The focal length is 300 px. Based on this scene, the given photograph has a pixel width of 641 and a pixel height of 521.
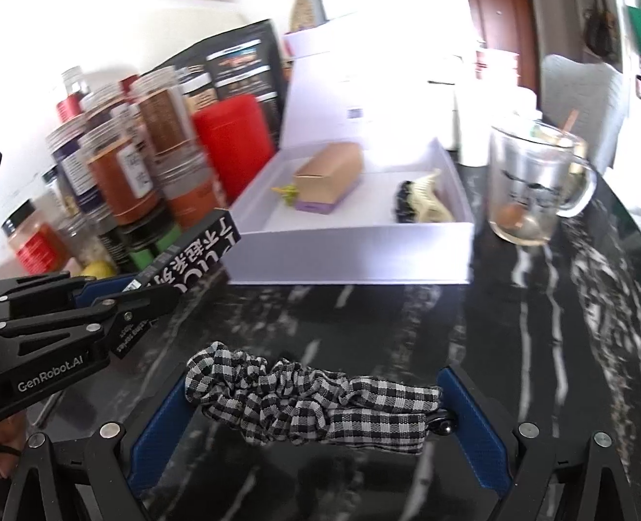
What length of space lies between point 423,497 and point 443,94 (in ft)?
1.571

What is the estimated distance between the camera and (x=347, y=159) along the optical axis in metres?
0.345

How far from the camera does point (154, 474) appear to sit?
61mm

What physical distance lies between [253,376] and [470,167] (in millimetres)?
425

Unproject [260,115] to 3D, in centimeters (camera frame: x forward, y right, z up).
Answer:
(37.5, -8.1, 20.0)

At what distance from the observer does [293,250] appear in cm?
24.9

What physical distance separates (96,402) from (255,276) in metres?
0.205

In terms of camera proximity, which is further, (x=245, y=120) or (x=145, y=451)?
(x=245, y=120)

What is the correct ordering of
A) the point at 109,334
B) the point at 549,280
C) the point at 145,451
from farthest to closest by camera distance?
the point at 549,280
the point at 109,334
the point at 145,451

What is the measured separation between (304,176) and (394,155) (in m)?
0.145

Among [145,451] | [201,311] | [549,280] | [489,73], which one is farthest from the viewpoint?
[489,73]

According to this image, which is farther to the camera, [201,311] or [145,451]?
[201,311]

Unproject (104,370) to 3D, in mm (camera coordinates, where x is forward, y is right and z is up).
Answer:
(231, -219, -108)

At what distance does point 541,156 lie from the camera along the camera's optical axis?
180 millimetres

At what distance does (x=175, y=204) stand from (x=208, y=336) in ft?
0.577

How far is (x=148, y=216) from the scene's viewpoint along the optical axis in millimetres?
291

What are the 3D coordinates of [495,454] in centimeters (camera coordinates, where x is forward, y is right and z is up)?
(6.0, 4.9, -5.2)

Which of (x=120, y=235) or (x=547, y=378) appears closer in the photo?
(x=547, y=378)

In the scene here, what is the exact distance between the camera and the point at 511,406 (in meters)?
0.144

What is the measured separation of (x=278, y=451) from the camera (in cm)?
15.7

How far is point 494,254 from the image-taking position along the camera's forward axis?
0.815 ft

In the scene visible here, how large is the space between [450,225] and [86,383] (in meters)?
0.367

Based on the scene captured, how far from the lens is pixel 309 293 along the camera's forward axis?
26.1cm
